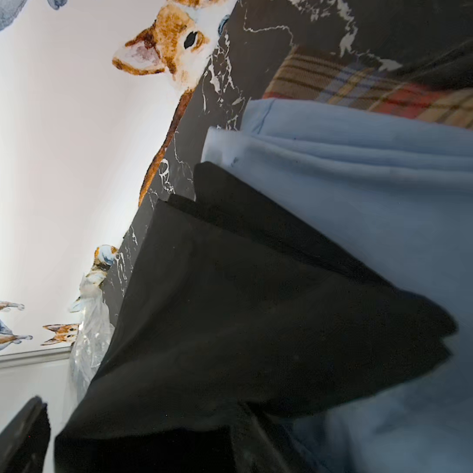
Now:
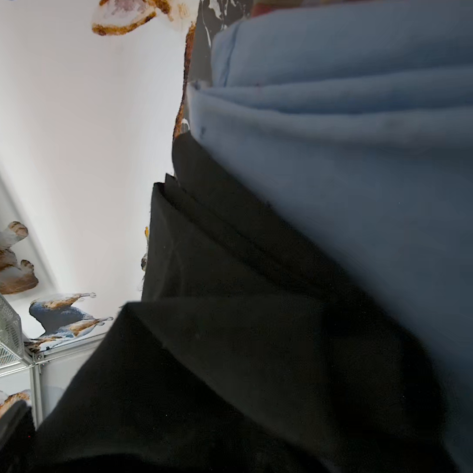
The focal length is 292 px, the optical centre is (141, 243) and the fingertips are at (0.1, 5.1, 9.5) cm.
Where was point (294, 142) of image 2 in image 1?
[317, 175]
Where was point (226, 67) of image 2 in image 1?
[260, 123]
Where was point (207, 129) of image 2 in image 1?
[240, 160]
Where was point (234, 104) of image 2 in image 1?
[276, 146]
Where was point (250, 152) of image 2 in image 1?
[279, 179]
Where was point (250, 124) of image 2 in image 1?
[290, 160]
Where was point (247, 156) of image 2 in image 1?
[275, 182]
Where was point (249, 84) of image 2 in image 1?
[287, 137]
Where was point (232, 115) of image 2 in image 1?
[276, 152]
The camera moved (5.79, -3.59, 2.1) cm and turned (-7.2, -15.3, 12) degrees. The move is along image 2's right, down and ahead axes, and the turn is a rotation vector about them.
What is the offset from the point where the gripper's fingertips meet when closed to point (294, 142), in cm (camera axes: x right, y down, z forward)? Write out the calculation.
Same point in image 1: (317, 175)
Lens distortion: small
Corrected for the turn = (317, 175) rotated by (7.2, 15.3, -12) degrees = (431, 57)
Parallax in x = 431 − 294 = 137 px
Pixels from centre = 431 − 141 = 290 px
Depth = (focal length × move right − pixels from centre × move ahead) ÷ parallax = (292 × 5.79 − 290 × 2.1) ÷ 137 = (1690.68 − 609) ÷ 137 = 1081.68 ÷ 137 = 7.9 cm
Right of the camera = (x − centre x) × depth ÷ focal length = (294 − 141) × 7.9 ÷ 292 = 4.1 cm
Down from the camera = (y − centre y) × depth ÷ focal length = (142 − 243) × 7.9 ÷ 292 = -2.7 cm
Offset = (right, down, depth) − fingertips = (4.1, -2.7, 7.9) − (0.1, 5.1, 9.5) = (4.0, -7.8, -1.6) cm
Between the fingers? no
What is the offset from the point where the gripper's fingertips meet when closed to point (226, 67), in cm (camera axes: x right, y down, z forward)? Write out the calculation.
Same point in image 1: (260, 123)
Lens distortion: small
Corrected for the turn = (260, 123) rotated by (7.2, 15.3, -12) degrees = (337, 16)
Parallax in x = 337 − 226 = 111 px
Pixels from centre = 337 − 141 = 196 px
Depth = (focal length × move right − pixels from centre × move ahead) ÷ parallax = (292 × 5.79 − 196 × 2.1) ÷ 111 = (1690.68 − 411.6) ÷ 111 = 1279.08 ÷ 111 = 11.5 cm
Right of the camera ≈ 3.4 cm
Down from the camera ≈ -6.5 cm
Offset = (right, down, depth) − fingertips = (3.4, -6.5, 11.5) − (0.1, 5.1, 9.5) = (3.3, -11.6, 2.0) cm
Between the fingers? no
